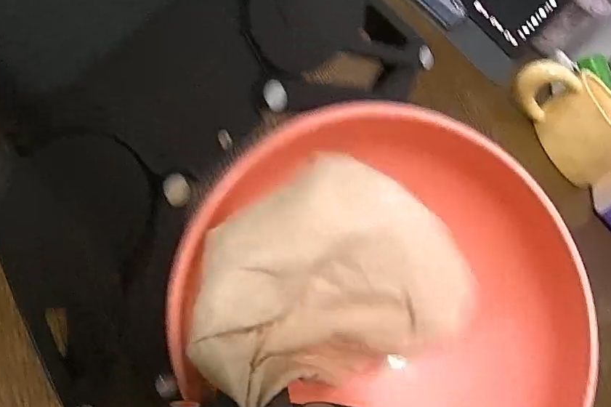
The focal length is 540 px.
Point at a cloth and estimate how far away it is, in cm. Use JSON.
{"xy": [336, 273], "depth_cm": 11.8}
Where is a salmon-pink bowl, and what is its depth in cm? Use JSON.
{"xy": [517, 375], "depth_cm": 16.9}
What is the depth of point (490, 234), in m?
0.17
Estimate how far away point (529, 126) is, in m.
0.46
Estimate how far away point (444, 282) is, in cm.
12.0
